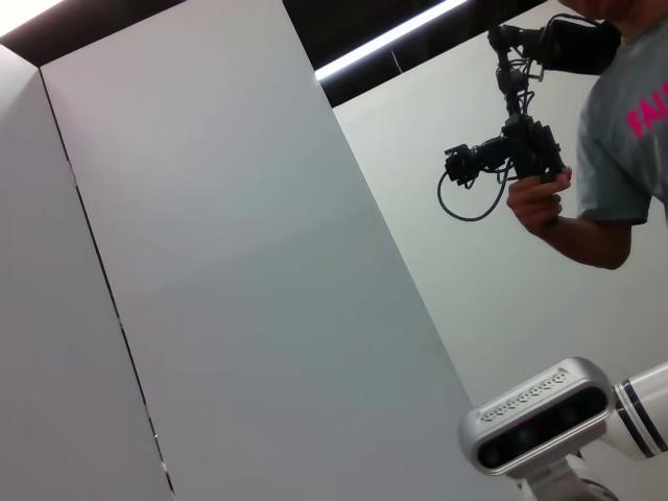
### distance the wall panel at pixel (262, 262) and the surface at (110, 375)
(Unit: m) Answer in a sentence.
It comes to 0.266 m.

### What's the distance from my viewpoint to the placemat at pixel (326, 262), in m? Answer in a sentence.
I don't see any placemat in this image.

### Is the surface at (70, 217) out past 2 m from the camera? Reply YES or NO.
NO.

### More than 0.6 m between the camera and the surface at (46, 144)? Reply YES or NO.
YES.

